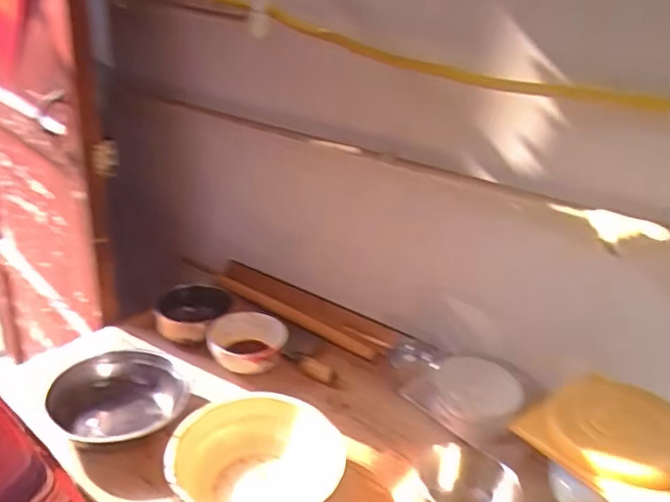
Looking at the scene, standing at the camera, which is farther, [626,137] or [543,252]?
[543,252]

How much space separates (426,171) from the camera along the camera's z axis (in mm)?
996

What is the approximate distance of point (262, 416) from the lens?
0.91 meters

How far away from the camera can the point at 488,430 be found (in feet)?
2.87

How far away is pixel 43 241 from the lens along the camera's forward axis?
1509mm

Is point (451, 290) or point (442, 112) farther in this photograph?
point (451, 290)

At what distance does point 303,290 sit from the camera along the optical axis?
1347mm

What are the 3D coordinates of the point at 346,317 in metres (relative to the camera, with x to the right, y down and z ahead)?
(0.026, 0.150, 1.260)

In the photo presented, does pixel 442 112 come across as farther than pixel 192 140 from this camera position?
No

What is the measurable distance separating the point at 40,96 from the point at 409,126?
869 mm

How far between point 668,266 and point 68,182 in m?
1.13

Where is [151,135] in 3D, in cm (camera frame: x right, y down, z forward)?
(-48.5, -30.7, 148.5)

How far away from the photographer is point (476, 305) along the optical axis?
41.80 inches

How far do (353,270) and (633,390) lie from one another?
60.8 centimetres

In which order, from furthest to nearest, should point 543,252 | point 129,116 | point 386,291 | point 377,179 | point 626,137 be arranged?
1. point 129,116
2. point 386,291
3. point 377,179
4. point 543,252
5. point 626,137

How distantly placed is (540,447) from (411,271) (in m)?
0.47

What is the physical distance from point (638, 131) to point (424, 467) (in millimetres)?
570

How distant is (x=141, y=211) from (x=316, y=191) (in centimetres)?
61.1

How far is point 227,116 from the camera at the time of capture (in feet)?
4.42

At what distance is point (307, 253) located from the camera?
1325mm

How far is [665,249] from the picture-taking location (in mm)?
781

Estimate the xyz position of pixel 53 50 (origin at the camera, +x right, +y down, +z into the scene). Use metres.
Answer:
(-0.561, -0.399, 1.118)

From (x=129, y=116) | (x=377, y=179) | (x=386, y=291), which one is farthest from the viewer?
(x=129, y=116)
